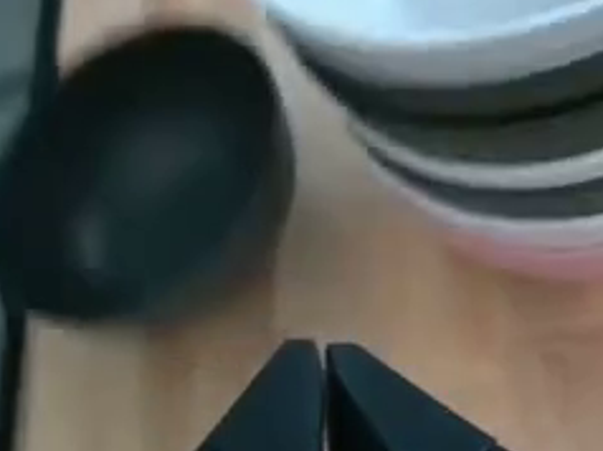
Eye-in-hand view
In this picture, how far from the camera is the black bowl near [122, 216]? Answer: 40.4 cm
Measure the width of the black bowl near [122, 216] from the image. Answer: 14.4 cm
